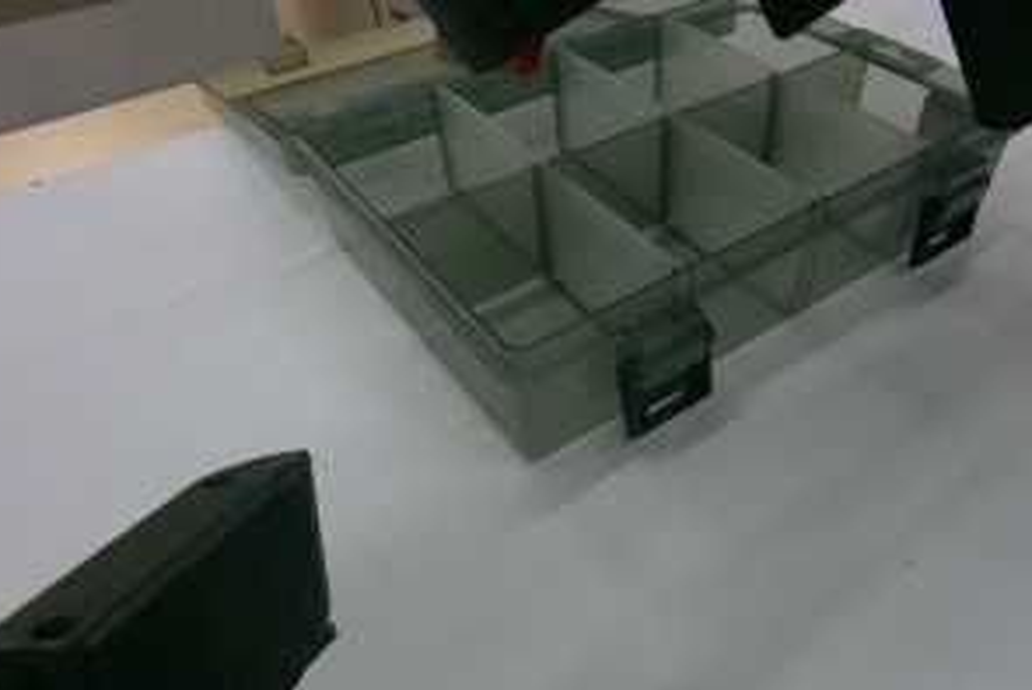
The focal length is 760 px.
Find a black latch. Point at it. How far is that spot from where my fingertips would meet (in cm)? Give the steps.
Where the fingertips would meet: at (698, 465), depth ≈ 11.2 cm
Black latch: at (669, 359), depth ≈ 18.6 cm
Ahead = object depth − fingertip depth = 18.6 − 11.2 = 7.4 cm
Right of the fingertips ≈ 0.0 cm
Down from the fingertips ≈ -2.2 cm
Distance = √(ahead² + right² + down²) = √(7.4² + 0.0² + (-2.2)²) = 7.7 cm
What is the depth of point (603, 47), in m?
0.278
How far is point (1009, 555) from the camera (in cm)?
18.1
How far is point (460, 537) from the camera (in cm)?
18.2
